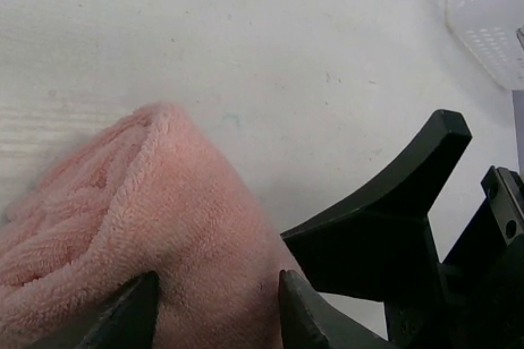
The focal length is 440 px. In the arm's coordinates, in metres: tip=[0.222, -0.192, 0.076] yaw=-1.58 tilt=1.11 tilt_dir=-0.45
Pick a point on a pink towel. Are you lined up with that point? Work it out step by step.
Pink towel: pixel (148, 197)
Going straight down, the gripper lands at: (217, 277)
Offset right in the image ≈ -0.026 m
Offset up in the image ≈ 0.025 m
Image right, in the arm's axes = (cos(yaw), sin(yaw)) = (cos(-1.58), sin(-1.58)) = (-0.009, -1.000)
Image up, in the arm's axes = (-sin(yaw), cos(yaw)) = (1.000, -0.009)
Move = offset right × image right + offset up × image up = -0.026 × (-0.009, -1.000) + 0.025 × (1.000, -0.009) = (0.025, 0.026) m
Goal = tip + move = (0.222, -0.192) + (0.025, 0.026) = (0.247, -0.166) m
Distance to move = √(0.025² + 0.026²) = 0.036 m
Lined up (within 0.02 m)? 0.036 ≥ 0.02, so no
